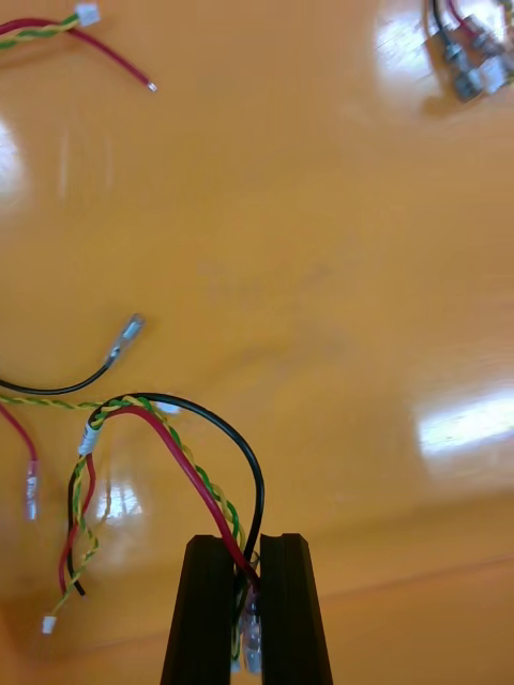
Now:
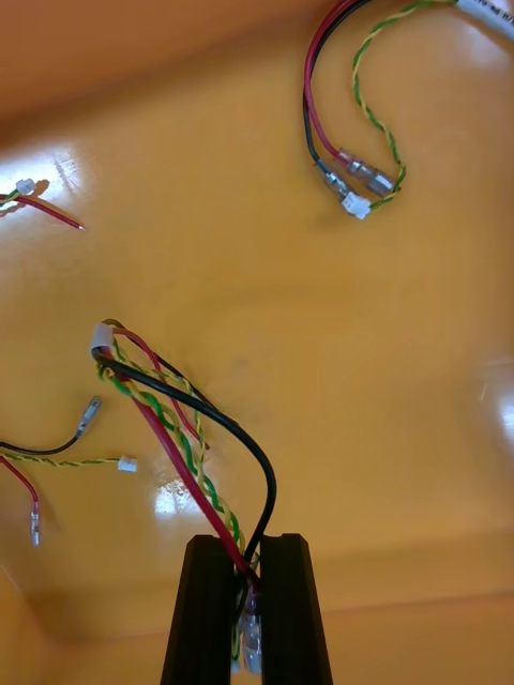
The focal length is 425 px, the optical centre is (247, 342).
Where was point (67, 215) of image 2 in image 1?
[135, 65]
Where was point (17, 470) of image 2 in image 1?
[14, 417]
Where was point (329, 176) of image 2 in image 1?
[450, 49]
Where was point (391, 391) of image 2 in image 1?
[474, 312]
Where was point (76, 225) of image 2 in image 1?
[145, 80]
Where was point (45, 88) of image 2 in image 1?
out of view
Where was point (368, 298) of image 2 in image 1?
[466, 201]
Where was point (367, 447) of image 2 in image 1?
[442, 379]
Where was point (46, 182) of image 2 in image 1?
[114, 16]
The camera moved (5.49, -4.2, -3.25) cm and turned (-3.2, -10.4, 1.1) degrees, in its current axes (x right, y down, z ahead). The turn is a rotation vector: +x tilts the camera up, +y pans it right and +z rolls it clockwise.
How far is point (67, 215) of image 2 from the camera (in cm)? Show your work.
In image 1: (135, 65)
Lens distortion: small
Without the rotation = (135, 65) rotated by (3.2, 10.4, -1.1) degrees = (206, 41)
Disparity in y = 41 - 215 = -174 px
Pixels from centre = 41 - 342 = -301 px
Depth = (focal length * move down - pixels from centre * move ahead) / disparity = (425 * (-4.2) - (-301) * (-3.25)) / (-174) = (-1785 - 978.25) / (-174) = -2763.25 / (-174) = 15.9 cm
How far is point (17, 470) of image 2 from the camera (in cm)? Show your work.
In image 1: (14, 417)
Lens distortion: small
Without the rotation = (14, 417) rotated by (3.2, 10.4, -1.1) degrees = (109, 391)
Disparity in x = 109 - 17 = 92 px
Pixels from centre = 109 - 247 = -138 px
Depth = (focal length * move right - pixels from centre * move ahead) / disparity = (425 * 5.49 - (-138) * (-3.25)) / 92 = (2333.25 - 448.5) / 92 = 1884.75 / 92 = 20.5 cm
